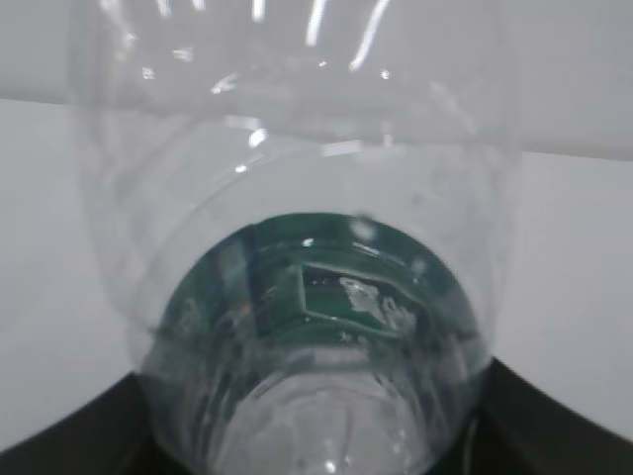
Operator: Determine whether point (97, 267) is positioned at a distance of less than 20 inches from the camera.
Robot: Yes
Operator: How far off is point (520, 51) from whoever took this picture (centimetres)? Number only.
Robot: 37.1
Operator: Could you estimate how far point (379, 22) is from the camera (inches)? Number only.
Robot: 14.5
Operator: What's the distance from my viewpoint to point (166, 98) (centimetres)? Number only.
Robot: 41.6
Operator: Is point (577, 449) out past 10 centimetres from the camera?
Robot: No
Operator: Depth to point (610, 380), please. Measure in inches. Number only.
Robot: 8.6
